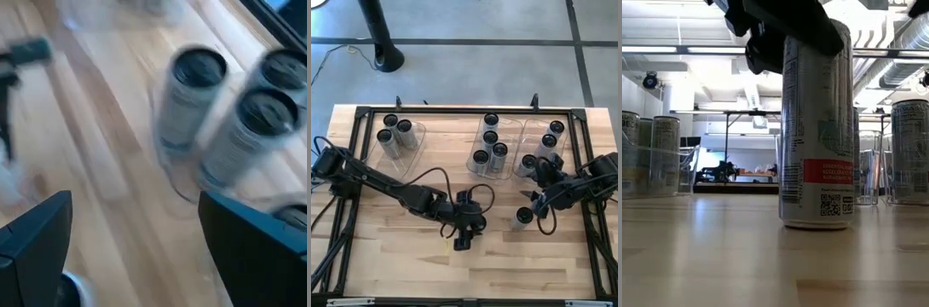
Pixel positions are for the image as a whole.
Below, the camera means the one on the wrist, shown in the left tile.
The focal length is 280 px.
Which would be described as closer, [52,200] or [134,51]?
[52,200]

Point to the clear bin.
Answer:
[279, 182]

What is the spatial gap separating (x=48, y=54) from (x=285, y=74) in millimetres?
217

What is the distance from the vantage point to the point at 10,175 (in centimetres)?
26.0

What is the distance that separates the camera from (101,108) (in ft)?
1.41

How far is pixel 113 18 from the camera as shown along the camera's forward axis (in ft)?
1.71

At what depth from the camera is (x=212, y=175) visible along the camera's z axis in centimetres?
34.0

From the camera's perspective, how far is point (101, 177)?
0.38 m

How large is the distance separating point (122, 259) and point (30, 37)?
417 millimetres

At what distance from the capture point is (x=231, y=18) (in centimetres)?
54.9

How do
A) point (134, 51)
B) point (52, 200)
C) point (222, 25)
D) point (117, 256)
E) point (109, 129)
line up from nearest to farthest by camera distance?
point (52, 200)
point (117, 256)
point (109, 129)
point (134, 51)
point (222, 25)

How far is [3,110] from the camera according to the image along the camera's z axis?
0.724ft

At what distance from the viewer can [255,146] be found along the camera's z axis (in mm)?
260

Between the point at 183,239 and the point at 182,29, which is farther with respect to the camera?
the point at 182,29

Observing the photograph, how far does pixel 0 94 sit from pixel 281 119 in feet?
0.78

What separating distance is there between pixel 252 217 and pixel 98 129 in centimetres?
35.1

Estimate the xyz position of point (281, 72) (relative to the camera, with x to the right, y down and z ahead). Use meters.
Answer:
(0.120, -0.077, 0.281)

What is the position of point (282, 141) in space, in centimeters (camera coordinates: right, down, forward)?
(11.0, -1.0, 25.8)
